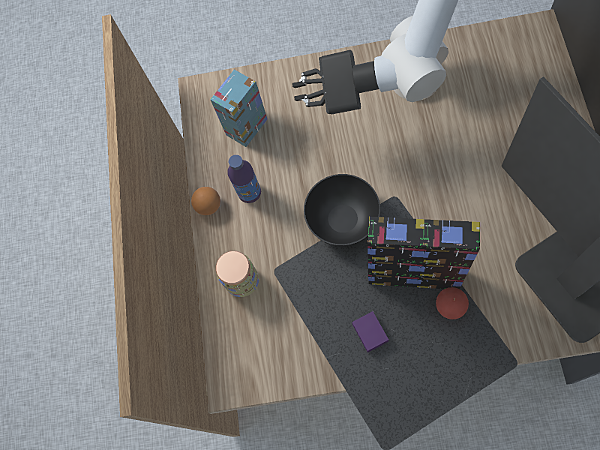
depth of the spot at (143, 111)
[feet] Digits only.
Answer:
5.2
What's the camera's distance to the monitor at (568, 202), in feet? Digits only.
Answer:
4.0
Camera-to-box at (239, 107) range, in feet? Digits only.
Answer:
4.8
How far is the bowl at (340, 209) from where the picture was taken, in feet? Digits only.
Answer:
4.9
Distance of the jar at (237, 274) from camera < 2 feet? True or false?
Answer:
False
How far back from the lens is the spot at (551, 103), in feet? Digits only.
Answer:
3.5
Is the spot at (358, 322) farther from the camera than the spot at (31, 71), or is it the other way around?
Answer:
spot at (31, 71)
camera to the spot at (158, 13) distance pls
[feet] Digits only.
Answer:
8.8
